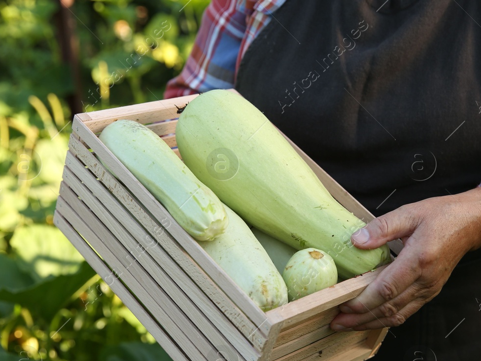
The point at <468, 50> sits 1018 millimeters from the camera.
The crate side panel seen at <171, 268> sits 895 millimeters from the camera.
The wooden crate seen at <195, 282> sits 874 millimeters from the camera.
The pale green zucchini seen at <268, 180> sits 941 millimeters from the camera.
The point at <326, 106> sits 1039 millimeters from the camera.
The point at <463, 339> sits 1105 millimeters from the camera.
